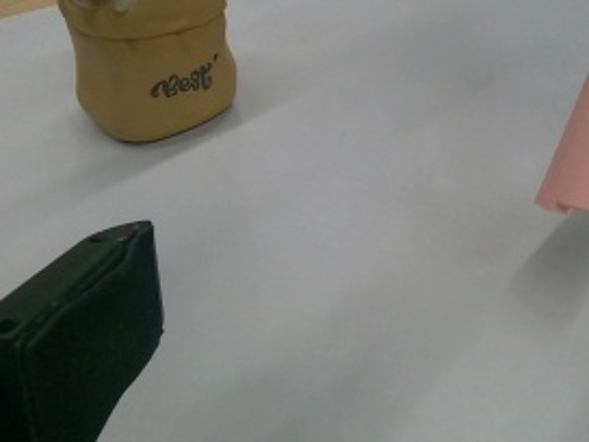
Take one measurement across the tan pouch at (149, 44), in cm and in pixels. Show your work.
Actual span ~ 7.3 cm
Endpoints: (76, 59), (224, 29)
Span in the image = sqrt((224 - 76)**2 + (59 - 29)**2) = 151 px
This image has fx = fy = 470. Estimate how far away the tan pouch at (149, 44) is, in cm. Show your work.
Depth = focal length * actual span / span in the image = 470 * 7.3 / 151 = 22.7 cm
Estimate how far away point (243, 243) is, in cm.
21.3
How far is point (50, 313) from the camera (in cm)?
6.1
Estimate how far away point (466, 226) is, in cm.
23.0
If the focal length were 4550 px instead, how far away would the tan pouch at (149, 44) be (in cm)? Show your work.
Depth = focal length * actual span / span in the image = 4550 * 7.3 / 151 = 220.0 cm
